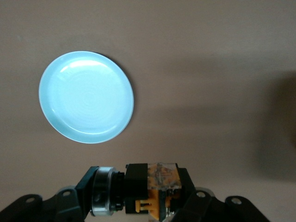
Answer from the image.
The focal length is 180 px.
300 mm of clearance, enough for the plate at pixel (86, 96)? Yes or no? -> Yes
Work out which of the plate at pixel (86, 96) and the orange switch at pixel (159, 178) is closer to the camera. -> orange switch
